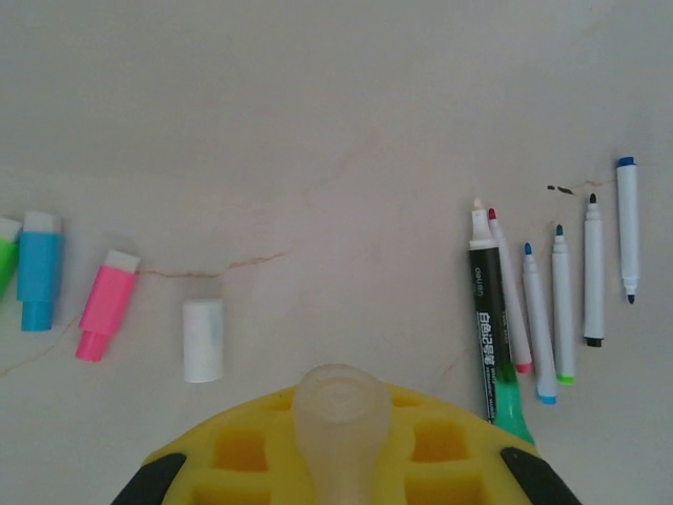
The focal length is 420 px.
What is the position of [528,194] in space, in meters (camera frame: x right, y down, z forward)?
(0.107, -0.032, 0.229)

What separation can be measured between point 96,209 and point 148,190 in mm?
21

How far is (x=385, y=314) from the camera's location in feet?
0.653

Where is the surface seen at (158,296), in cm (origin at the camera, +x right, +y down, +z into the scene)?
(-7.2, 1.8, 16.6)

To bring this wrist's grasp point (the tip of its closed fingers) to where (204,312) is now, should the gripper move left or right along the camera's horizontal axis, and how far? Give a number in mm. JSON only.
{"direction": "left", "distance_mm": 56}

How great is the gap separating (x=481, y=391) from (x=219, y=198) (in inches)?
6.44

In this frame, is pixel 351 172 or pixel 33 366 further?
pixel 351 172

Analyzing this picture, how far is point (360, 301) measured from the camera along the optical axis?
0.195 m

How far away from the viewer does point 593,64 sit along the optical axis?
24.8 centimetres

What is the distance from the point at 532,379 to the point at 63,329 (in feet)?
0.748

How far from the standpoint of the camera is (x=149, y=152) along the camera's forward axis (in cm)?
16.6

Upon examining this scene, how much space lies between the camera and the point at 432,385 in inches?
8.14

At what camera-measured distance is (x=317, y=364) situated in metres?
0.188

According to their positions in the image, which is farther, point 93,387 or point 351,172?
point 351,172

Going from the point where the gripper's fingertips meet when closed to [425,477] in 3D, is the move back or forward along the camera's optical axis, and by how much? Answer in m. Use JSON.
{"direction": "back", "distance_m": 0.036}

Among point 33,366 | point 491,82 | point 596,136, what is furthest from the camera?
point 596,136

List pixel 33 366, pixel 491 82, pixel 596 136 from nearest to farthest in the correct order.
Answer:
pixel 33 366 < pixel 491 82 < pixel 596 136

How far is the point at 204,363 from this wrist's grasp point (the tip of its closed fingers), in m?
0.095

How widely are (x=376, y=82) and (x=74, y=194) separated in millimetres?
141

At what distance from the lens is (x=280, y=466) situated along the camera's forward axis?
62 millimetres

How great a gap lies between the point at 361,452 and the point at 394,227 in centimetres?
14.8

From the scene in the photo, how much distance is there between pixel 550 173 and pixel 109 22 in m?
0.229

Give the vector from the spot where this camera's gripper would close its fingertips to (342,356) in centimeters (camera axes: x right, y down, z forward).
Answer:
(0.1, 1.3, 9.8)

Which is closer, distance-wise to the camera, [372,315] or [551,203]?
[372,315]

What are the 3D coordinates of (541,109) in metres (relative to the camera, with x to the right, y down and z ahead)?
(0.116, -0.081, 0.234)

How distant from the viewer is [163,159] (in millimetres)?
168

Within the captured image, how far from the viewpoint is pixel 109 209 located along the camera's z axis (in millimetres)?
161
